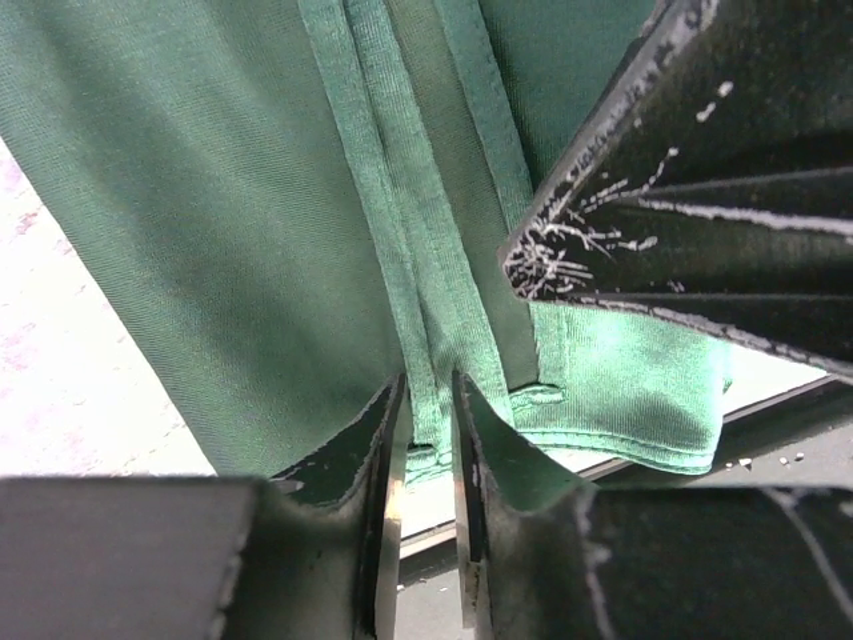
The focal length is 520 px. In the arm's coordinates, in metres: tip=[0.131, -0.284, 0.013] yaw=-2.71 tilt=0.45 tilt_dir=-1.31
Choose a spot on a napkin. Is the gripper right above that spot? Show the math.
Napkin: pixel (225, 200)
Where the gripper would land: (428, 387)
Error right in the picture: about -0.046 m
Error up in the picture: about 0.055 m
Picture right, in the arm's axes = (cos(yaw), sin(yaw)) = (cos(-2.71), sin(-2.71)) = (-0.908, -0.418)
Picture up, in the arm's axes = (-sin(yaw), cos(yaw)) = (0.418, -0.908)
Move = error right * picture right + error up * picture up = -0.046 * (-0.908, -0.418) + 0.055 * (0.418, -0.908) = (0.065, -0.031) m
Goal = tip + move = (0.131, -0.284) + (0.065, -0.031) = (0.196, -0.315) m
Distance to move = sqrt(0.065^2 + (-0.031)^2) = 0.072 m
Lined up (within 0.02 m)? 0.072 >= 0.02, so no
